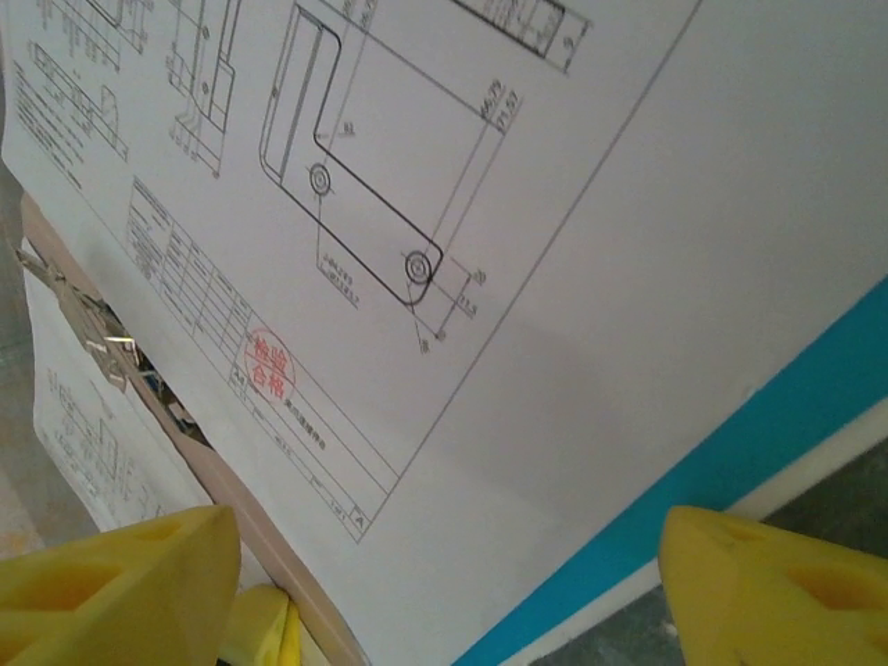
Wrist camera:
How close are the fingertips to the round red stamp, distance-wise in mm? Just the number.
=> 103
